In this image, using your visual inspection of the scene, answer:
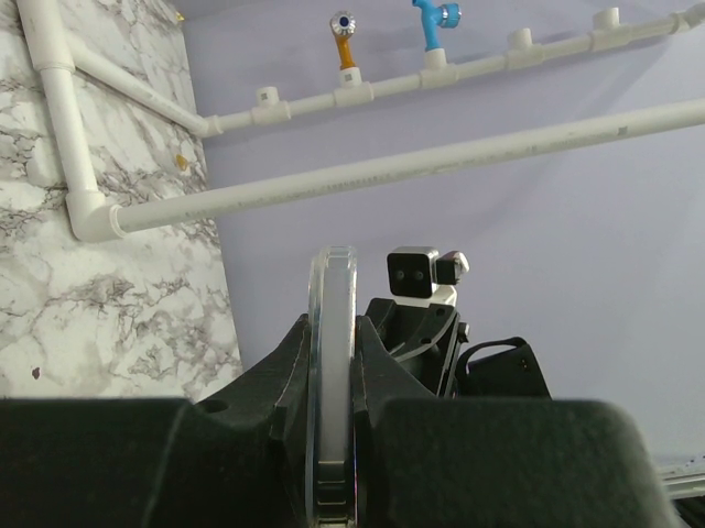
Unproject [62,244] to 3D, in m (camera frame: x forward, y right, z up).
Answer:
(0.401, -0.276, 0.023)

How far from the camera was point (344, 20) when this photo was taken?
2.230 ft

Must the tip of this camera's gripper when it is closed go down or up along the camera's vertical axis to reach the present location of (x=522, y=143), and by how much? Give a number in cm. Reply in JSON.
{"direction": "up", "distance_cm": 13.3}

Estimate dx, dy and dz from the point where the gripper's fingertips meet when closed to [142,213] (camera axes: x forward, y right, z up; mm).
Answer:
(260, -197, 72)

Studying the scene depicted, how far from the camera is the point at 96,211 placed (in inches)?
16.10

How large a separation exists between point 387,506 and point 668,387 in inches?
37.31

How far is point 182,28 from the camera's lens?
0.842 metres

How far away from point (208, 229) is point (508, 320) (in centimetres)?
56.6

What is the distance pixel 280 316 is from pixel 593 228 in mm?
599

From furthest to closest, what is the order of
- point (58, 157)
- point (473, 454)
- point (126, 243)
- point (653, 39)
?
point (653, 39) → point (126, 243) → point (58, 157) → point (473, 454)

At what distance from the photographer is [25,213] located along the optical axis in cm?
36.7

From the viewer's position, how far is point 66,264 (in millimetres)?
403

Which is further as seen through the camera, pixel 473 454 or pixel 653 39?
pixel 653 39

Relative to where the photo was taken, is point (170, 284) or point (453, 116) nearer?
point (170, 284)

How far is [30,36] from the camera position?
0.393m

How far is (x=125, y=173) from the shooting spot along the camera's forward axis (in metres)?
0.528

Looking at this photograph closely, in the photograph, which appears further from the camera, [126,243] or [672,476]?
[672,476]

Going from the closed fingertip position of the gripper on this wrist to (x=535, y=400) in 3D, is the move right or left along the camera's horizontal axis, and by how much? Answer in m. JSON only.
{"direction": "right", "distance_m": 0.021}

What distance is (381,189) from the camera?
2.655 ft

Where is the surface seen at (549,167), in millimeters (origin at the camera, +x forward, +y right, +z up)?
(777, 349, 184)

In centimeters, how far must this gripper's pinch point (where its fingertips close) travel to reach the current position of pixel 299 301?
68.9

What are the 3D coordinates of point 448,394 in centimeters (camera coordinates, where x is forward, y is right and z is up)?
(32.6, 7.0, -9.5)

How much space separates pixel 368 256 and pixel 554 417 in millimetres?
783

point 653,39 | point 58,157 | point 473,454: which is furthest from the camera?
point 653,39

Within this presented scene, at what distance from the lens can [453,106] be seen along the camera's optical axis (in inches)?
31.13

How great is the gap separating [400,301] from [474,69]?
537mm

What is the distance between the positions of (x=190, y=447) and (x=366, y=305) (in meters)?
0.785
